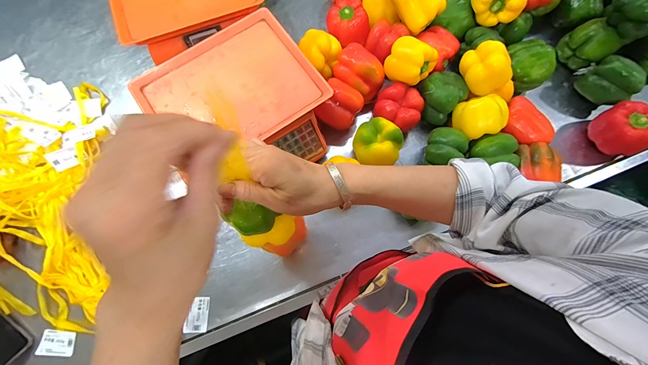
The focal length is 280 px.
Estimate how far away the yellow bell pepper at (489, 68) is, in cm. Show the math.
Endpoints: (463, 78), (509, 55)
True span ~ 9.8 cm
Span in the image = sqrt((509 - 463)**2 + (78 - 55)**2) = 51 px
Distance = focal length * true span / span in the image = 280 * 9.8 / 51 = 53.8 cm
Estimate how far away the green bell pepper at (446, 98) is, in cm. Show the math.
Endpoints: (442, 71), (442, 125)
True span ~ 11.1 cm
Span in the image = 125 - 71 = 54 px
Distance = focal length * true span / span in the image = 280 * 11.1 / 54 = 57.6 cm
